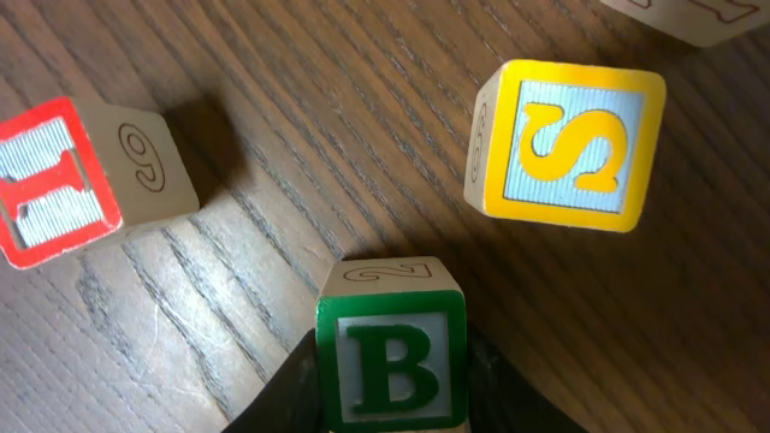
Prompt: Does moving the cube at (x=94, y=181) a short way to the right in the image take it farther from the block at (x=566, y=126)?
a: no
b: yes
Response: a

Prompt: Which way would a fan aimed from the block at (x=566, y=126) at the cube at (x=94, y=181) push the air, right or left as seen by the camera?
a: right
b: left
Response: b

